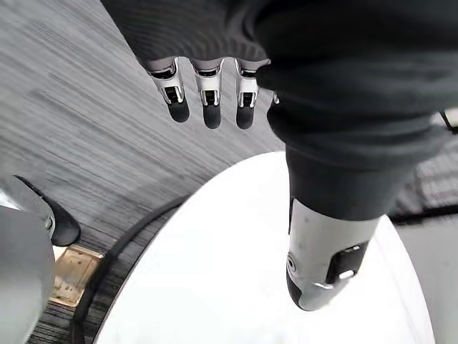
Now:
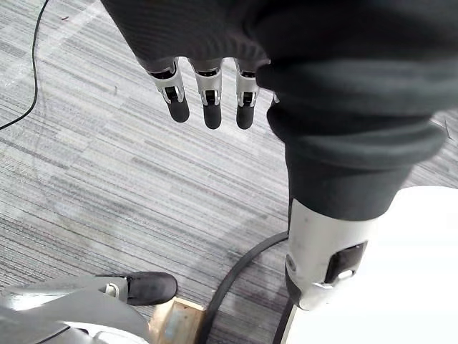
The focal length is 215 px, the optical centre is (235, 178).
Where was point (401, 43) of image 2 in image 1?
on the gripper
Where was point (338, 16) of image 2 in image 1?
on the gripper
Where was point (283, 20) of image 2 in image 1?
on the gripper
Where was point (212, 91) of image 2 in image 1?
on the gripper
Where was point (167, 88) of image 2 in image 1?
on the gripper
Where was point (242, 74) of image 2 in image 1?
on the gripper
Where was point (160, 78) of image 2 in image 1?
on the gripper
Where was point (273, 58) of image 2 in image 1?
on the gripper
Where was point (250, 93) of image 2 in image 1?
on the gripper
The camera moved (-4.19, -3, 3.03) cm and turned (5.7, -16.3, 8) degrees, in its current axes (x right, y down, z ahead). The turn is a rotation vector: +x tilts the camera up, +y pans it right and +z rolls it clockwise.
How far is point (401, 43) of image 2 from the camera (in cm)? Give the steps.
Match in image 1: it moves with the camera, so can't triangulate
Depth by eye ~ 3.8 cm
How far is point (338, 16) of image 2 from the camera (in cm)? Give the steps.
Match in image 1: it moves with the camera, so can't triangulate
Depth by eye ~ 3.8 cm
